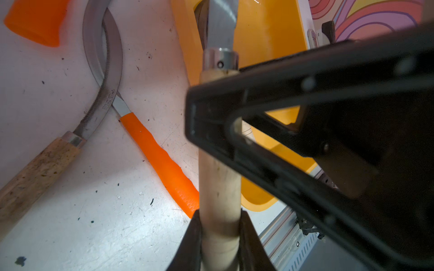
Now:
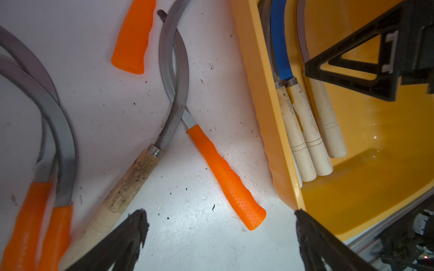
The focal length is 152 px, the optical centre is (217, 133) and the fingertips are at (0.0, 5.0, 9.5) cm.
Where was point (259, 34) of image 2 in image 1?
[192, 22]
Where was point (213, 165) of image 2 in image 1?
[151, 156]
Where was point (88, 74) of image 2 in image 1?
out of view
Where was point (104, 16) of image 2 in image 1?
out of view
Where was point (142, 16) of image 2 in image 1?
out of view
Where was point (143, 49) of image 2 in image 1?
[59, 19]
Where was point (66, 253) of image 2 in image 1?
out of view
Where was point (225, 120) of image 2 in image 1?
[164, 110]
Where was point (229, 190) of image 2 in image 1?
[170, 181]
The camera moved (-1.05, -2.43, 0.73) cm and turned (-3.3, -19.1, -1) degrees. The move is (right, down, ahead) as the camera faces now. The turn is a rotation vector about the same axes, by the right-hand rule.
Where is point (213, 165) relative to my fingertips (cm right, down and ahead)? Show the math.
In image 1: (151, 156)
Lens distortion: small
Corrected for the turn = (151, 156) rotated by (3.3, 19.1, 1) degrees = (205, 145)
Parallax in y = 145 − 165 = -20 px
Pixels from centre = 145 − 133 = 12 px
Depth = (focal length × move down − pixels from centre × move ahead) ÷ parallax = (152 × (-2.43) − 12 × 0.73) ÷ (-20) = (-369.36 − 8.76) ÷ (-20) = -378.12 ÷ (-20) = 18.9 cm
Right of the camera ≈ -0.5 cm
Down from the camera ≈ 3.7 cm
Offset = (right, down, depth) − fingertips = (-0.5, 3.7, 18.9) − (0.0, 5.0, 9.5) = (-0.5, -1.3, 9.4) cm
Would closing now pinch that exact spot? no
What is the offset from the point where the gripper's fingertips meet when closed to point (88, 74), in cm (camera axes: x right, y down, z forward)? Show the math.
In image 1: out of view, so can't triangulate
Estimated depth ≈ 16.8 cm
Right of the camera ≈ -14.3 cm
Down from the camera ≈ -6.1 cm
Offset = (right, down, depth) − fingertips = (-14.3, -6.1, 16.8) − (0.0, 5.0, 9.5) = (-14.3, -11.1, 7.3) cm
Would closing now pinch that exact spot? no
